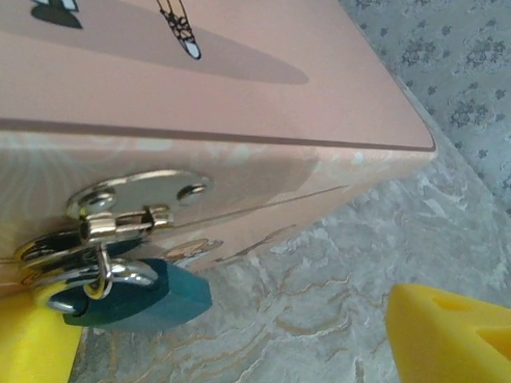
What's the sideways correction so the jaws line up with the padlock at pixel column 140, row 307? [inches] 0.7 left
